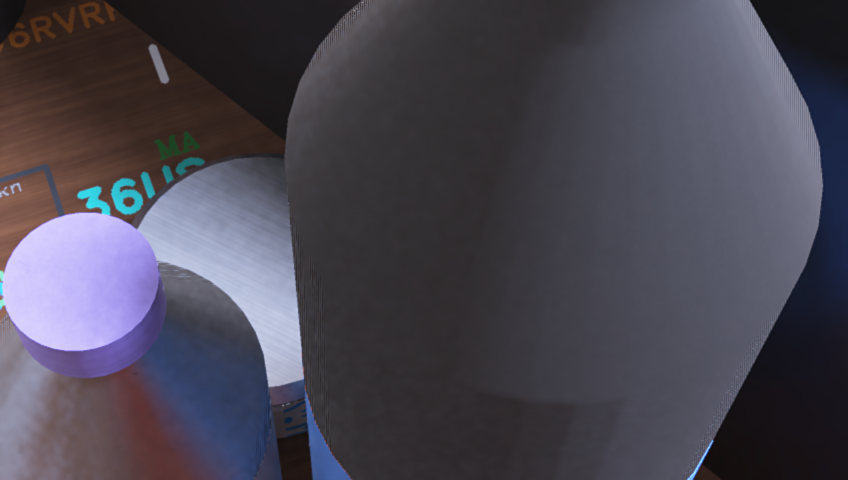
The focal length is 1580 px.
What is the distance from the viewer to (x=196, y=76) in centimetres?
54.2

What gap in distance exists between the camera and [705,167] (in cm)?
22.1

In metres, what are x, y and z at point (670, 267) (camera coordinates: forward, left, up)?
(0.227, -0.035, -0.004)

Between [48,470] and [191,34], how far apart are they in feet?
0.73

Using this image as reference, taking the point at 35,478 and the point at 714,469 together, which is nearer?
the point at 35,478

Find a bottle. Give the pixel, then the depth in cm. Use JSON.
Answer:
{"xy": [126, 365], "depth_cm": 31.1}

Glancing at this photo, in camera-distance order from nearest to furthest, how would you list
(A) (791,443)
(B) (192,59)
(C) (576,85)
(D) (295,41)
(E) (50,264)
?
(C) (576,85) < (E) (50,264) < (A) (791,443) < (D) (295,41) < (B) (192,59)

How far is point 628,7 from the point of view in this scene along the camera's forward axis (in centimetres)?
19.9

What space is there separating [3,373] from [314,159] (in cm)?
12.0

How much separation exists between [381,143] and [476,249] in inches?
0.83

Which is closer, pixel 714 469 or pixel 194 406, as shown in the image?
pixel 194 406

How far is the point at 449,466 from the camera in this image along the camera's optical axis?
10.67 inches

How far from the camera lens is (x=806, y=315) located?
380mm

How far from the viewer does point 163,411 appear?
0.33 m

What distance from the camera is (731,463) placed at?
18.34 inches

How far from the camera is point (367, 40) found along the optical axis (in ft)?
0.78

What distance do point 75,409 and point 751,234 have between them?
0.15m

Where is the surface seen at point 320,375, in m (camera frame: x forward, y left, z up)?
(0.288, 0.019, -0.025)
